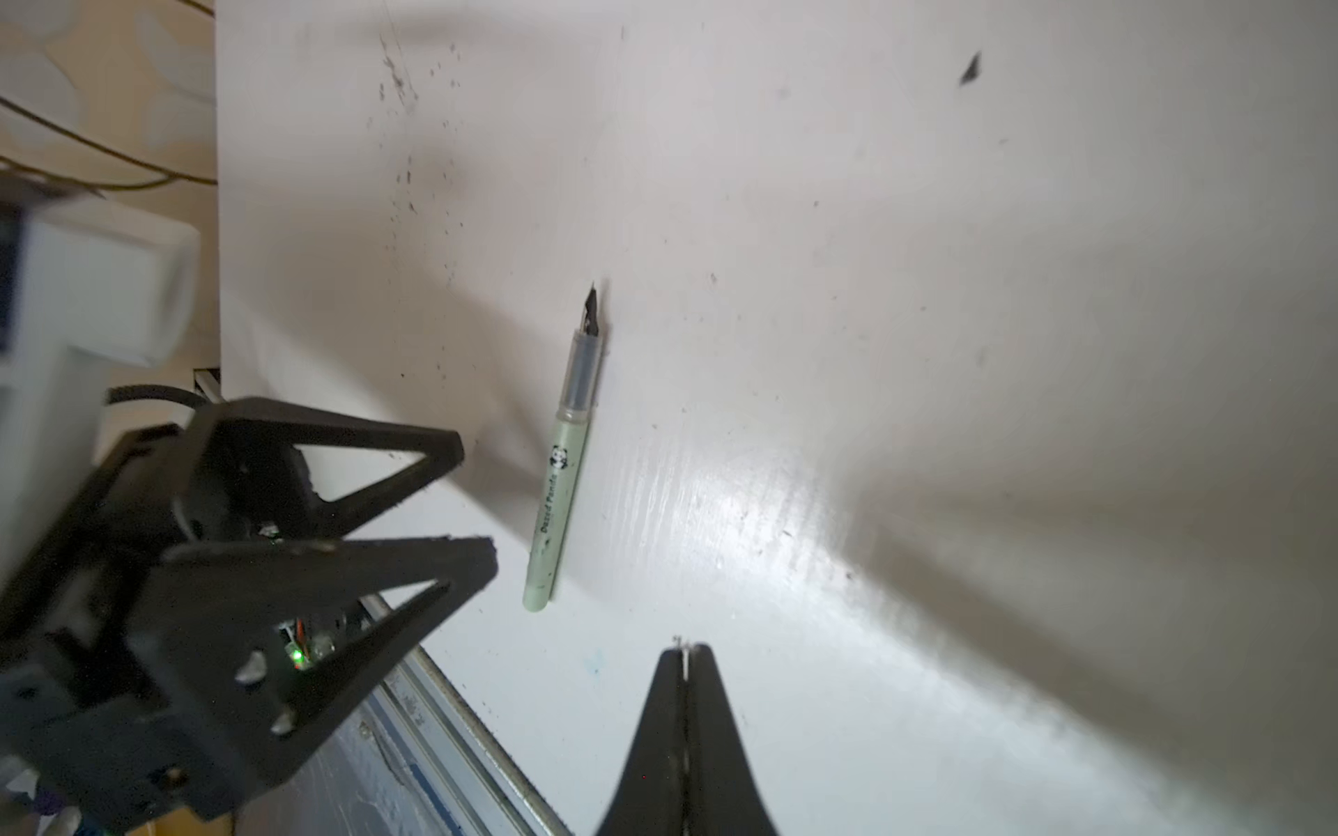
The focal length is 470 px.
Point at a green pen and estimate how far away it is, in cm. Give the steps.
Location: (582, 364)
Edges: (535, 611), (596, 297)
Span in pixels = √((596 − 535)² + (611 − 297)²) = 320 px
Real span ≈ 12.4 cm
Depth = focal length × real span / span in pixels = 470 × 12.4 / 320 = 18.2 cm
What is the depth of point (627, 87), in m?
0.152
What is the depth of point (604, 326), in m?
0.165
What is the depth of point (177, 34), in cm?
42.4
